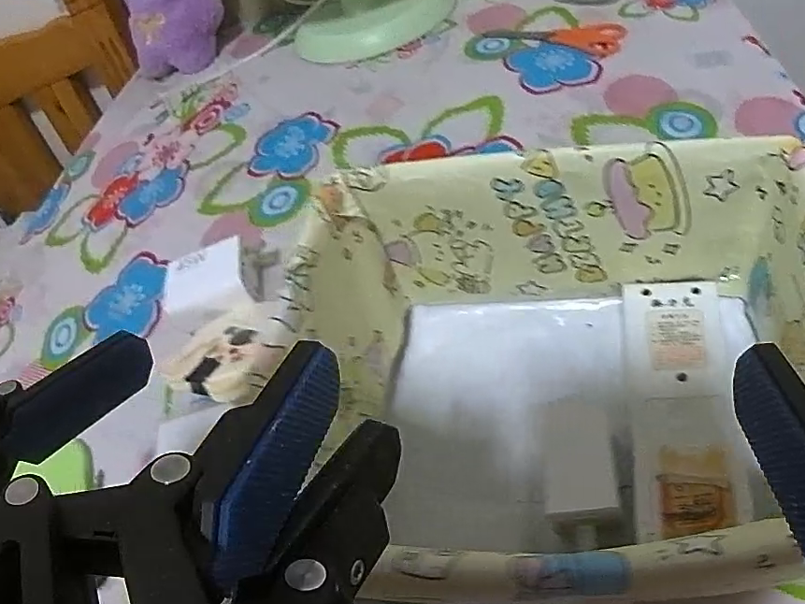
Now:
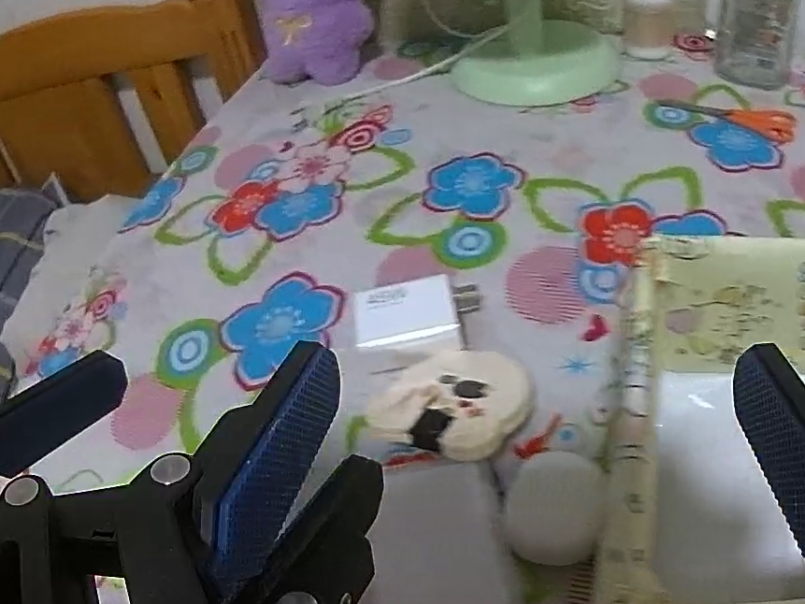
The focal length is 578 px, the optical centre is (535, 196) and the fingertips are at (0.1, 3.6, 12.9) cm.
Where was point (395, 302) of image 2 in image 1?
[197, 266]
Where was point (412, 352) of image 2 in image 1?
[213, 310]
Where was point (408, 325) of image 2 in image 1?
[204, 286]
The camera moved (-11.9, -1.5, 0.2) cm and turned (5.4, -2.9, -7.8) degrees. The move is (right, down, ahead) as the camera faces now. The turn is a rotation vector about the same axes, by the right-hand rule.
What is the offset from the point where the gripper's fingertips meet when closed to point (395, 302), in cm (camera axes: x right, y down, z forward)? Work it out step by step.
Same point in image 1: (197, 266)
Lens distortion: too large to triangulate
Depth by eye ≈ 31.1 cm
Right of the camera ≈ -7.7 cm
Down from the camera ≈ 5.9 cm
Offset = (right, down, depth) − fingertips = (-7.7, 5.9, 31.1) − (0.1, 3.6, 12.9) = (-7.8, 2.3, 18.2) cm
Would closing now pinch that exact spot? no
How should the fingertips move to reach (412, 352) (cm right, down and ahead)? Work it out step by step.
Same point in image 1: (213, 310)
Lens distortion: too large to triangulate
Depth by eye ≈ 29.8 cm
Right of the camera ≈ -6.6 cm
Down from the camera ≈ 8.4 cm
Offset = (right, down, depth) − fingertips = (-6.6, 8.4, 29.8) − (0.1, 3.6, 12.9) = (-6.7, 4.8, 16.9) cm
Would closing now pinch that exact spot? no
